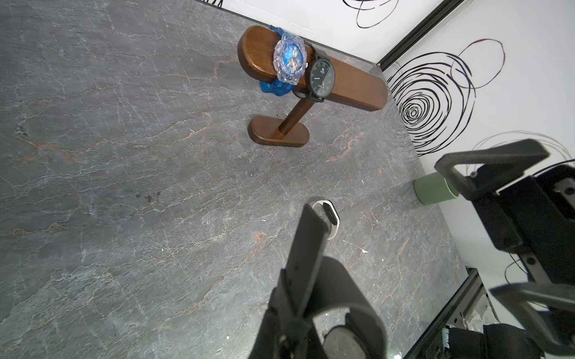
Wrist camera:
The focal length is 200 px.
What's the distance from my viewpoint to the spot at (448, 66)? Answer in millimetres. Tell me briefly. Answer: Depth: 635 millimetres.
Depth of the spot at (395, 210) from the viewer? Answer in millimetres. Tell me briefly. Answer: 508 millimetres.
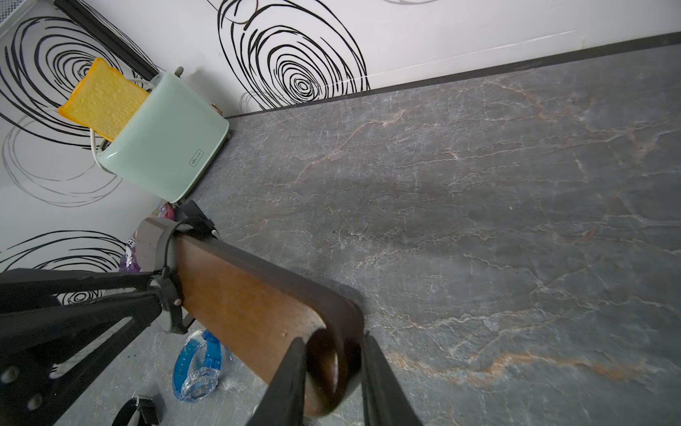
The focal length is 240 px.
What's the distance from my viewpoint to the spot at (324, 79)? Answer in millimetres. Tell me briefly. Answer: Depth: 459 millimetres.
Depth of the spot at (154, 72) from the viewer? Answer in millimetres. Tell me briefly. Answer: 637 millimetres.
